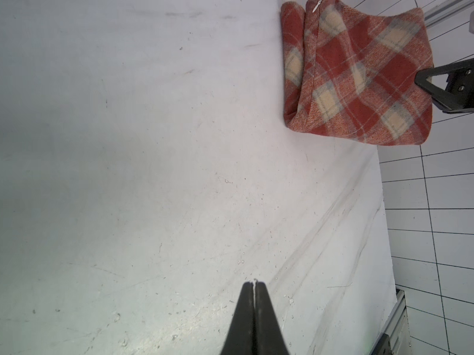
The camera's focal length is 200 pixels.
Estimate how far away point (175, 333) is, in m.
0.17
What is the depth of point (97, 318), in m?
0.14
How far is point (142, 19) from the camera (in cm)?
17.4
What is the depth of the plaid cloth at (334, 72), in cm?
32.4
